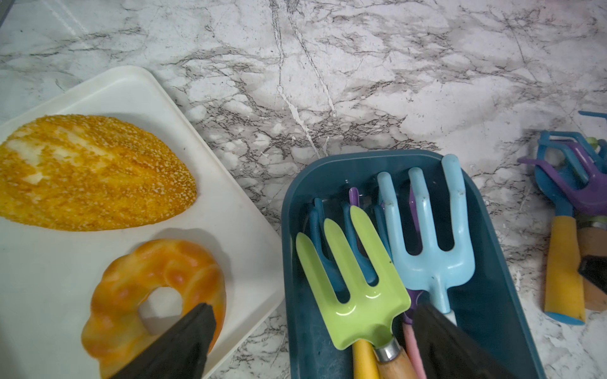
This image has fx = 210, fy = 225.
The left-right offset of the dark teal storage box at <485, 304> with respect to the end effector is 14 cm to the right.
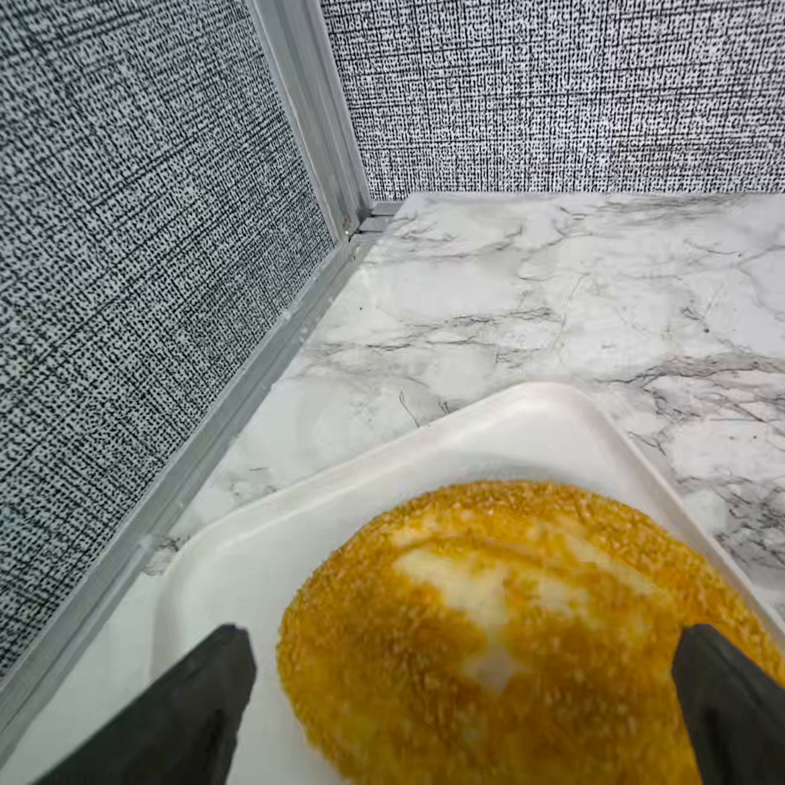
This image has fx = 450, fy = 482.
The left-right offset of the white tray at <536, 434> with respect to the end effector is 4 cm to the right.
